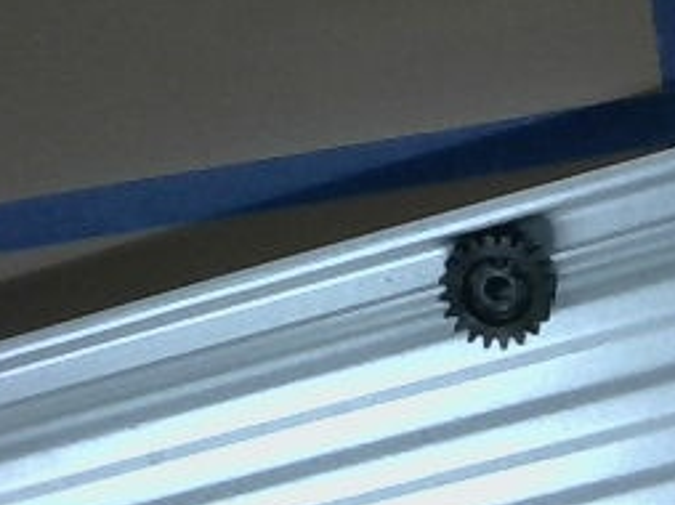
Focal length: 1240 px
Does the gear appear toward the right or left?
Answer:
right
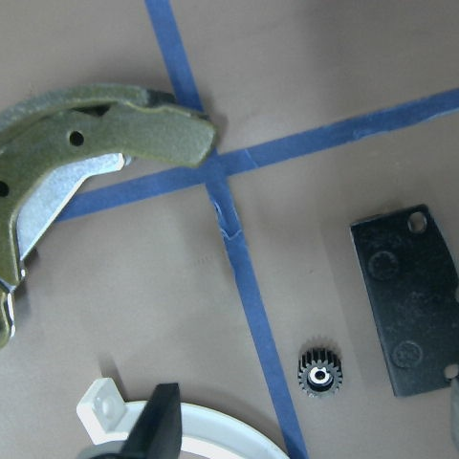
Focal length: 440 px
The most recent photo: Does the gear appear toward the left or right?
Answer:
right
